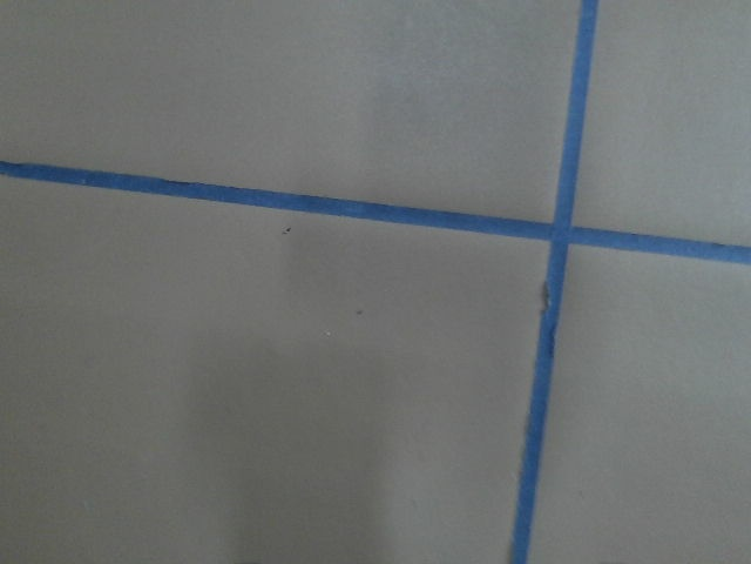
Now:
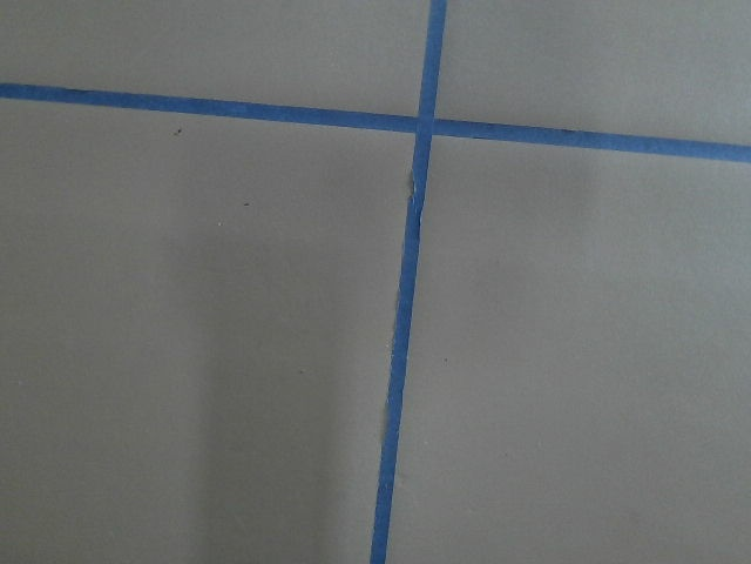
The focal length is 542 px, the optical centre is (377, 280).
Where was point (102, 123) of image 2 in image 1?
[202, 219]
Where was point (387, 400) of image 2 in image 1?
[513, 538]
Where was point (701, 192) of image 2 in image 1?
out of view
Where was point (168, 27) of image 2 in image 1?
[280, 119]
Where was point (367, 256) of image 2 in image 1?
[494, 374]
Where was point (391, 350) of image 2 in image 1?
[518, 482]
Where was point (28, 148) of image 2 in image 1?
[117, 242]
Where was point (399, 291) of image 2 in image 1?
[529, 415]
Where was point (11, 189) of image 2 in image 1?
[94, 286]
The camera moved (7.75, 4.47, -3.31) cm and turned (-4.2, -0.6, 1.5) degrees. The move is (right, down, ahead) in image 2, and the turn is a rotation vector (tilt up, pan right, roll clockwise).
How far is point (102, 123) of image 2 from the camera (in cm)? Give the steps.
Same point in image 1: (202, 219)
Lens distortion: small
With the camera's turn undone = (202, 219) rotated by (4.2, 0.6, -1.5) degrees = (204, 183)
Disparity in x = 204 - 102 = 102 px
Pixels from centre = 204 - 377 = -173 px
Depth = (focal length · move right - pixels from centre · move ahead) / disparity = (542 · 7.75 - (-173) · (-3.31)) / 102 = (4200.5 - 572.63) / 102 = 3627.87 / 102 = 35.6 cm
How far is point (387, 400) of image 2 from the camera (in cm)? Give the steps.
Same point in image 1: (513, 538)
Lens distortion: small
With the camera's turn undone = (513, 538) rotated by (4.2, 0.6, -1.5) degrees = (521, 488)
Disparity in x = 521 - 387 = 134 px
Pixels from centre = 521 - 377 = 144 px
Depth = (focal length · move right - pixels from centre · move ahead) / disparity = (542 · 7.75 - 144 · (-3.31)) / 134 = (4200.5 - (-476.64)) / 134 = 4677.14 / 134 = 34.9 cm
